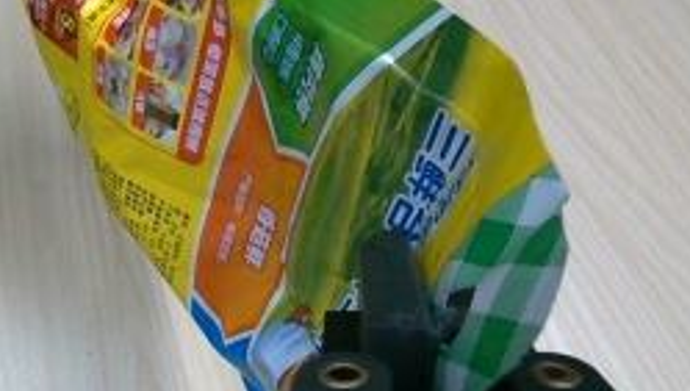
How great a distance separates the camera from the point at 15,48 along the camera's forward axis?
1.175ft

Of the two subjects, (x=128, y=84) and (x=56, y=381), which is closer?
(x=128, y=84)

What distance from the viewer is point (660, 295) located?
1.036ft

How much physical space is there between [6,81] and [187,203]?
23.5cm

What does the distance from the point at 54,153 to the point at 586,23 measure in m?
0.355

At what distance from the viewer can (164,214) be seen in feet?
0.584

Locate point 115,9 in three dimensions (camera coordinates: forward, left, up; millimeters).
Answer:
(176, 65, 52)

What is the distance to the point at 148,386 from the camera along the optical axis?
262 millimetres

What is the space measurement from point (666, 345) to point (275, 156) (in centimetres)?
26.0

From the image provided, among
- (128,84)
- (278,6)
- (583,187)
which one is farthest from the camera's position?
(583,187)

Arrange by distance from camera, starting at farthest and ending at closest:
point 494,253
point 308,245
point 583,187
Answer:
point 583,187 → point 308,245 → point 494,253

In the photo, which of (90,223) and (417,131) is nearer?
(417,131)

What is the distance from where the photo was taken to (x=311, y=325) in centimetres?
14.5

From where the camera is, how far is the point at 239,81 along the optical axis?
0.443 ft

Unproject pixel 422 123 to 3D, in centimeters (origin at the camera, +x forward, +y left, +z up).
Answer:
(9.3, -1.2, 1.1)

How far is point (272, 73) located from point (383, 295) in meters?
0.056

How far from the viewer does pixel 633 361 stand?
0.294 m

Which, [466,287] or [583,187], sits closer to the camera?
[466,287]

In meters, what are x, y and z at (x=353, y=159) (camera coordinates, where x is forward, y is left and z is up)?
(0.109, -0.002, 0.006)

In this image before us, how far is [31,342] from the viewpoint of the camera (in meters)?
0.268

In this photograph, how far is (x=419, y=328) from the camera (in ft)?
0.257

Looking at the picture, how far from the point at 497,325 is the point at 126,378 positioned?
0.232 meters
